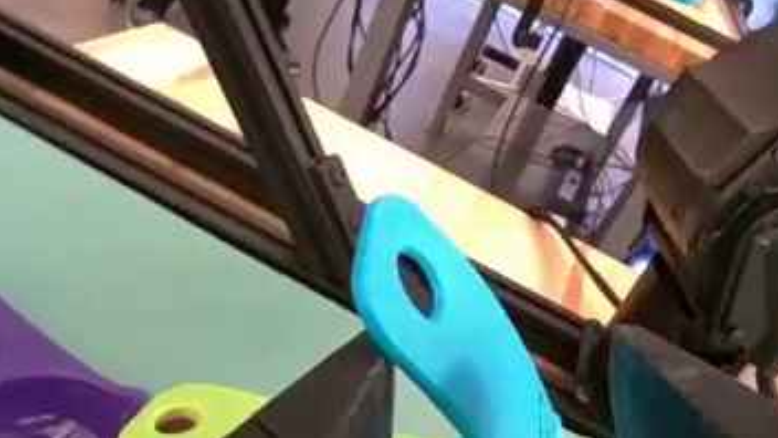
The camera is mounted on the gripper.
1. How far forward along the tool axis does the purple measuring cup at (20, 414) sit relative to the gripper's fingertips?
Approx. 0.078 meters.
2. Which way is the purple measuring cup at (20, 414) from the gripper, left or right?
Left.
